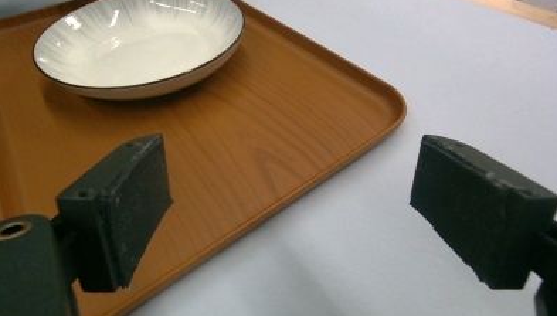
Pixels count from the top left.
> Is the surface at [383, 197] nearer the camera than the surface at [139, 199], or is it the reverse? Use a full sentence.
Between the surface at [383, 197] and the surface at [139, 199], the one that comes first in depth is the surface at [139, 199].
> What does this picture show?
It shows a gripper's view of a pale, dark-rimmed dish on a brown wood-look tray, which lies on a light surface.
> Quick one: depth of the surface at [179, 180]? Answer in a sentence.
The distance from the camera to the surface at [179, 180] comes out to 20.0 centimeters.
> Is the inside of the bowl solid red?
No, the inside of the bowl is off-white with grey streaks toward the rim.
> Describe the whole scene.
A shallow, pale dish with a dark rim sits on a brown tray with a wood-grain look. The tray rests on a light, whitish surface. Two dark gripper fingers reach in from the left and right sides of the view.
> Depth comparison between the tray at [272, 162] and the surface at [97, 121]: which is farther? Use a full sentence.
For the tray at [272, 162] versus the surface at [97, 121], the deeper object is the surface at [97, 121].
